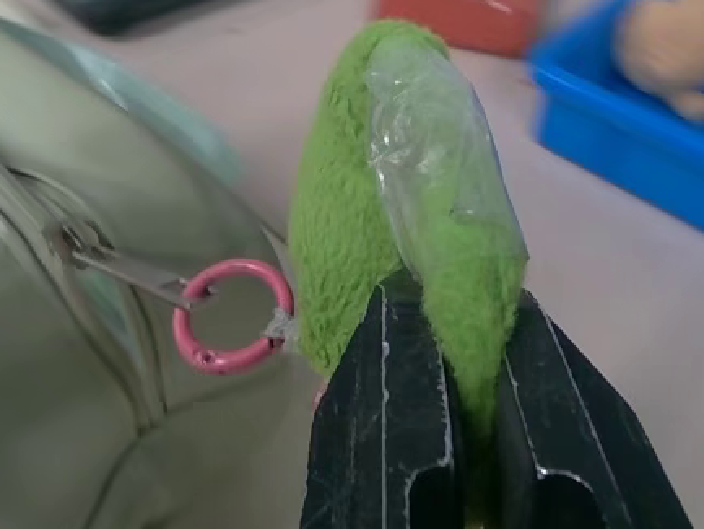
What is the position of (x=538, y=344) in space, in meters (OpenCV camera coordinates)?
(0.020, 0.009, 0.070)

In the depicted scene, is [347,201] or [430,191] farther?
[347,201]

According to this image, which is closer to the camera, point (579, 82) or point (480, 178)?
point (480, 178)

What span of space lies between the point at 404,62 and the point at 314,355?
0.172ft

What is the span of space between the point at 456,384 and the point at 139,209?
119mm

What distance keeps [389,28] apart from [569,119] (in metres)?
0.283

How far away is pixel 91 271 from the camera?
0.505 feet

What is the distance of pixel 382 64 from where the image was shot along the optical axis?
0.102 m

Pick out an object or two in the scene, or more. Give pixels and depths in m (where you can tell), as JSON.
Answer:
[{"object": "small pink ring", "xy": [226, 314]}, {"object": "green plush keychain", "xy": [410, 196], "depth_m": 0.086}]

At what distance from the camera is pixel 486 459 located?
0.068 meters

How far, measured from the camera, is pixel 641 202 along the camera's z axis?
371 millimetres

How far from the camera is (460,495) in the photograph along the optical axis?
0.201 feet

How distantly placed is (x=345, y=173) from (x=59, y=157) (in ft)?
0.302

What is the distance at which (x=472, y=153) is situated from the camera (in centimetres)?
8.4

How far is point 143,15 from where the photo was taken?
437mm

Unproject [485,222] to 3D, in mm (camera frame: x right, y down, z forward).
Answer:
(16, -5, 75)

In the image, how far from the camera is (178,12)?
463 millimetres

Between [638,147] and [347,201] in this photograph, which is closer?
[347,201]
